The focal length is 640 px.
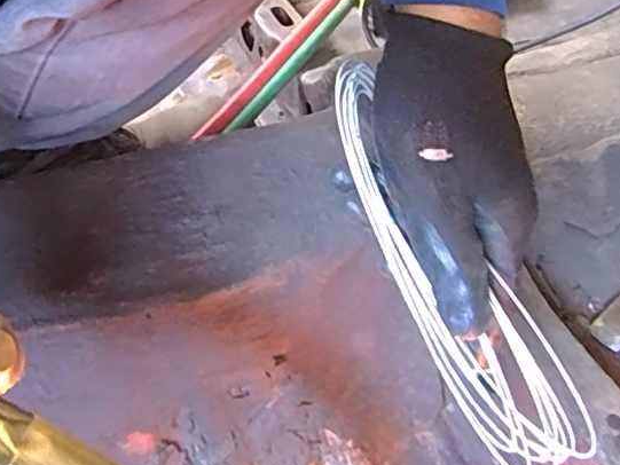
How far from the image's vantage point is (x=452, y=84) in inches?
10.77

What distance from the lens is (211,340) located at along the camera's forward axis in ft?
1.227

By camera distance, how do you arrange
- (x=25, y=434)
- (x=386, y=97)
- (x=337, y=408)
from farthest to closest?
(x=337, y=408)
(x=386, y=97)
(x=25, y=434)

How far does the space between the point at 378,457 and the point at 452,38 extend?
271 millimetres

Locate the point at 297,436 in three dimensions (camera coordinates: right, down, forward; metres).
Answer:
(-0.007, 0.127, 0.419)

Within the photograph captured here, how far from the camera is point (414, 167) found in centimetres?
27.4

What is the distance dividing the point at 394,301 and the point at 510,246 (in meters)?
0.127

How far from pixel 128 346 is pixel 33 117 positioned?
145mm

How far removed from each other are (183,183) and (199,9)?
0.116 m

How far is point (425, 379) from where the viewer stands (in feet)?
1.395

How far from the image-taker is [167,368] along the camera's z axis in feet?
1.216

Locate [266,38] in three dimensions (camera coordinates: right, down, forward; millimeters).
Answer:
(-42, -188, 604)

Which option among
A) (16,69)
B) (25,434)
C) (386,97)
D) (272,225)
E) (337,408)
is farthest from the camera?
(337,408)

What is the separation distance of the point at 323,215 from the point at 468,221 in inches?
4.96

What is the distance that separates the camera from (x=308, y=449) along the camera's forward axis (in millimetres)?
421

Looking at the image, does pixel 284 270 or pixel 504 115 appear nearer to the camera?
pixel 504 115

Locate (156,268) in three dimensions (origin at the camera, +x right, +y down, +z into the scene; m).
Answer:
(-0.082, 0.019, 0.353)

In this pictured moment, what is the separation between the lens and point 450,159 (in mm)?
270

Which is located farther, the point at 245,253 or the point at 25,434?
the point at 245,253

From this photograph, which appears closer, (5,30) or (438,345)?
(5,30)

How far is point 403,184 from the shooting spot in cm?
27.7

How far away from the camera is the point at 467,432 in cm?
41.5

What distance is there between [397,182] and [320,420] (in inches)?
7.93
